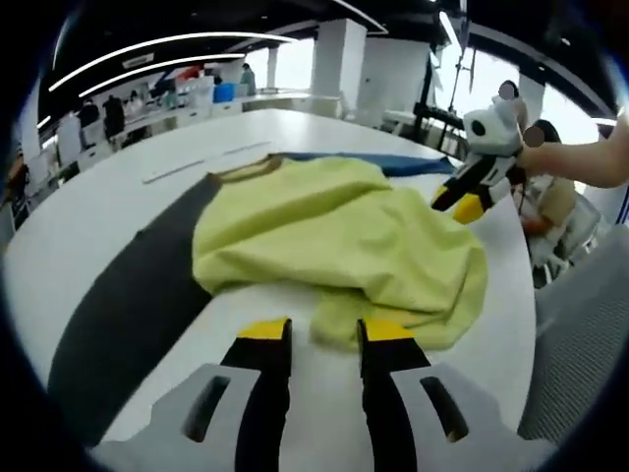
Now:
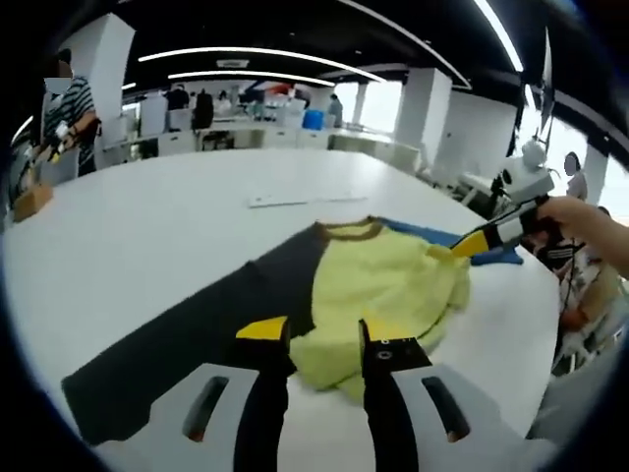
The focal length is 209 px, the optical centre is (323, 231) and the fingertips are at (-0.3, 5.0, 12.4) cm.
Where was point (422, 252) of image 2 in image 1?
[327, 170]
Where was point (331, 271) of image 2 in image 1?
[220, 211]
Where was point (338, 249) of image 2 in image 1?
[230, 190]
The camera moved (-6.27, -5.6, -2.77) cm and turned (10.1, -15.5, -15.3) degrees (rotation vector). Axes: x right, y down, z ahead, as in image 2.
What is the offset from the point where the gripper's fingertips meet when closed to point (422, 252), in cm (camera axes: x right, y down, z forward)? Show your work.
Same point in image 1: (327, 170)
Lens distortion: too large to triangulate
Depth ~ 31.6 cm
Right of the camera ~ 16.4 cm
Down from the camera ~ 3.4 cm
Offset = (right, down, depth) - fingertips = (16.4, 3.4, 31.6) - (-0.3, 5.0, 12.4) = (16.7, -1.6, 19.2) cm
Would closing now pinch that exact spot? no
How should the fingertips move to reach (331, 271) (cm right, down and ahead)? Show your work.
Same point in image 1: (220, 211)
Lens distortion: too large to triangulate
Depth ~ 26.8 cm
Right of the camera = (x - centre x) * depth / focal length = (331 - 323) * 26.8 / 209 = 1.0 cm
Down from the camera = (y - centre y) * depth / focal length = (271 - 231) * 26.8 / 209 = 5.1 cm
Offset = (right, down, depth) - fingertips = (1.0, 5.1, 26.8) - (-0.3, 5.0, 12.4) = (1.3, 0.1, 14.4) cm
Would closing now pinch that exact spot? no
